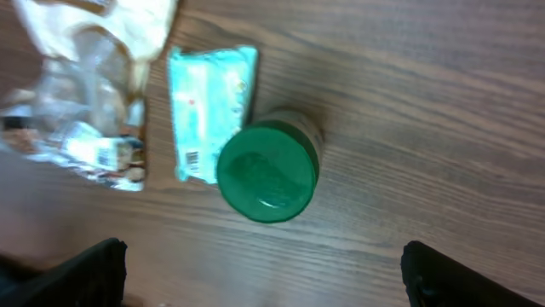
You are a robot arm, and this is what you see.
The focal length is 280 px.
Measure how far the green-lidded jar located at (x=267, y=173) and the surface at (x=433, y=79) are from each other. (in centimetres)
15.0 centimetres
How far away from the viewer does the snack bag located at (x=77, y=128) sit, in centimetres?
26.1 centimetres
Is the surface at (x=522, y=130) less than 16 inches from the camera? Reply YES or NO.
YES
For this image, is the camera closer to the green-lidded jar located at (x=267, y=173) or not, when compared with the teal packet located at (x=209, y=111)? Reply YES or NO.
YES
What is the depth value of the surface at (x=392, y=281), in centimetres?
26.6 centimetres
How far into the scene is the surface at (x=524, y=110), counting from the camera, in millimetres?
203 millimetres
